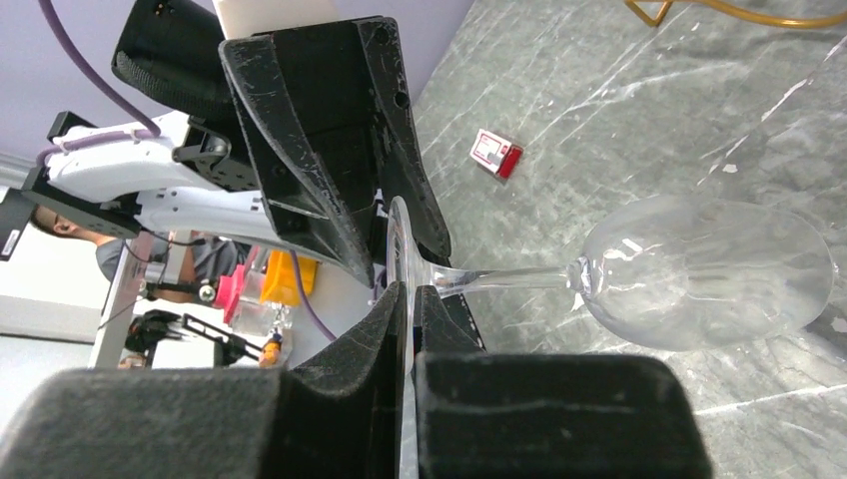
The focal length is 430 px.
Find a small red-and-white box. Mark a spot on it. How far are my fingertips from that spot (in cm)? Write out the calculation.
Where the fingertips would meet: pixel (414, 292), depth ≈ 14.9 cm
Small red-and-white box: pixel (495, 152), depth ≈ 47.9 cm
Ahead = object depth - fingertip depth = 47.9 - 14.9 = 33.0 cm
Right of the fingertips ≈ 7.7 cm
Down from the fingertips ≈ -11.3 cm
Total distance = sqrt(ahead^2 + right^2 + down^2) = sqrt(33.0^2 + 7.7^2 + (-11.3)^2) = 35.7 cm
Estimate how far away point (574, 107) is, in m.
0.419
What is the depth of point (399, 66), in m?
0.216
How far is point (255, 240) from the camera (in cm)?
53.8
